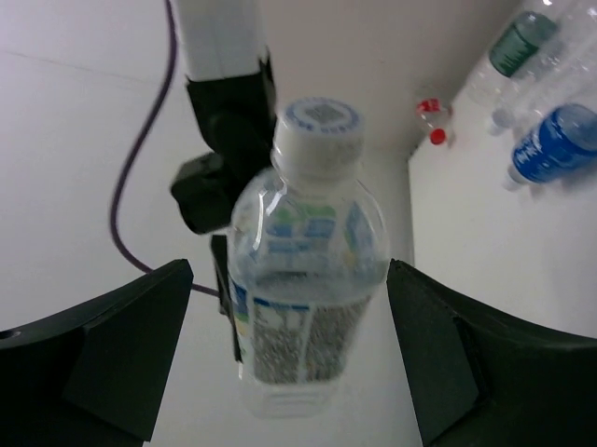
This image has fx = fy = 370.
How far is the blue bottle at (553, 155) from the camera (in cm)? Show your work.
Actual span: about 6.2 cm
Edge pixels: (538, 125), (563, 175)
Apparent span = sqrt((563 - 538)^2 + (175 - 125)^2) = 56 px
Depth = focal length * actual span / apparent span = 370 * 6.2 / 56 = 41.0 cm
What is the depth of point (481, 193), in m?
0.586
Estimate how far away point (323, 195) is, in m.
0.126
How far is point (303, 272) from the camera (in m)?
0.131
